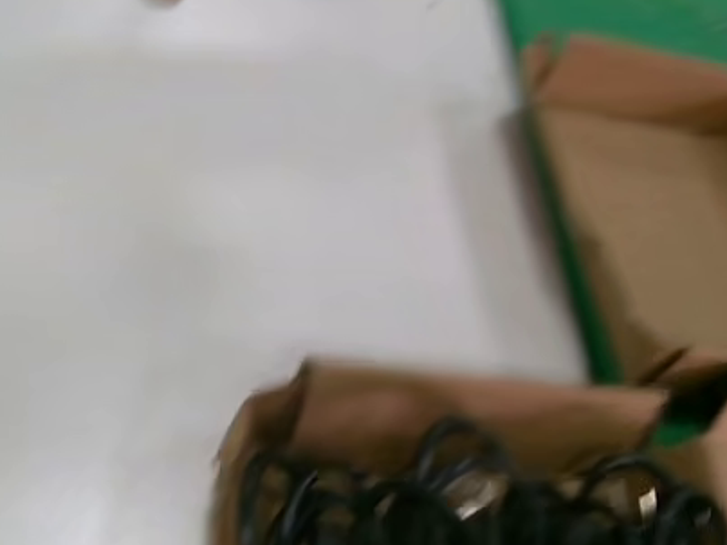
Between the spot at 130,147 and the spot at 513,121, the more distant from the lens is the spot at 513,121.
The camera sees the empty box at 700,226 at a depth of 19.2 in.
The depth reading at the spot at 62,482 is 11.3 in.
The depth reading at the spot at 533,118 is 18.8 in.
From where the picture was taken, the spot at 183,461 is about 12.0 in away.
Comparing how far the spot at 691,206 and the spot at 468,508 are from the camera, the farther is the spot at 691,206.
